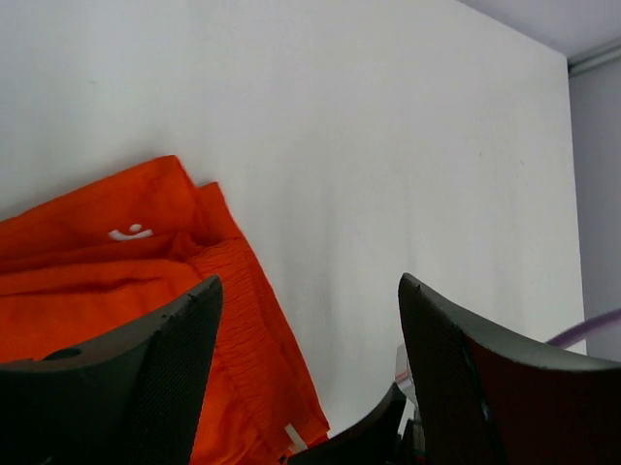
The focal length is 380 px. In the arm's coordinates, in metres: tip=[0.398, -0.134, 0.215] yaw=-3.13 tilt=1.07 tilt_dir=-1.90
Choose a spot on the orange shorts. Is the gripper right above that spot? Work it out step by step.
Orange shorts: at (107, 252)
Going straight down, the gripper lands at: (177, 272)
Gap right in the picture ~ -0.054 m
Gap up in the picture ~ 0.016 m
Picture right, in the arm's axes = (cos(yaw), sin(yaw)) = (cos(-3.13), sin(-3.13)) = (-1.000, -0.012)
Picture up, in the arm's axes = (-sin(yaw), cos(yaw)) = (0.012, -1.000)
Move = gap right * picture right + gap up * picture up = -0.054 * (-1.000, -0.012) + 0.016 * (0.012, -1.000) = (0.054, -0.015) m
Goal = tip + move = (0.398, -0.134) + (0.054, -0.015) = (0.452, -0.149) m
Length of the move = sqrt(0.054**2 + (-0.015)**2) = 0.056 m
Lined up (within 0.02 m)? 0.056 >= 0.02, so no
